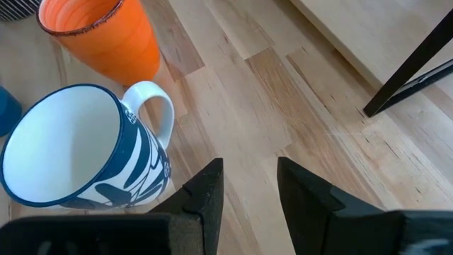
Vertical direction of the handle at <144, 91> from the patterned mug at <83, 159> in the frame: up
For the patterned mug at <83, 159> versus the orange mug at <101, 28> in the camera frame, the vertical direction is down.
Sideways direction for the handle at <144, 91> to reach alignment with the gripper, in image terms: right.
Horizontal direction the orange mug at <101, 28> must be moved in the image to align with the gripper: right.
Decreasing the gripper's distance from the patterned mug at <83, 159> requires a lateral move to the left.
